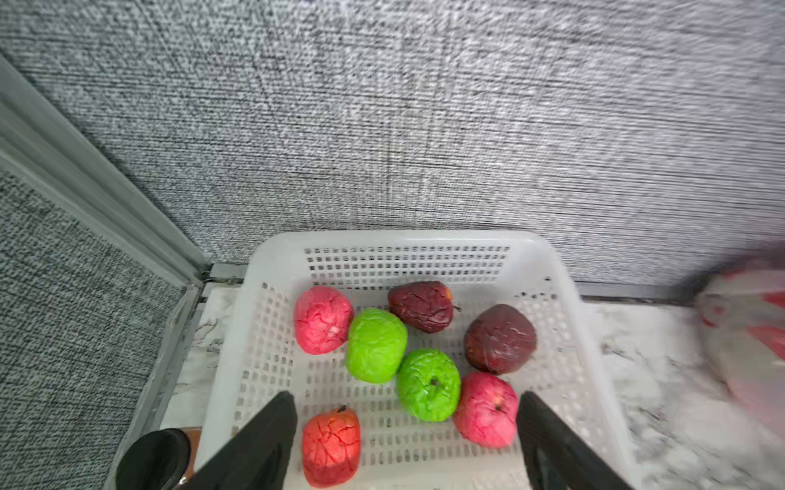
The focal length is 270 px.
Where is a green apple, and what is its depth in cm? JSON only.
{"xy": [429, 378], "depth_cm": 27.7}
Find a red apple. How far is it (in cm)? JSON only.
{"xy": [486, 412], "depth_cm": 26.4}
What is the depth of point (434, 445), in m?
0.301
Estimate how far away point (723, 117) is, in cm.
23.4
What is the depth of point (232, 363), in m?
0.240
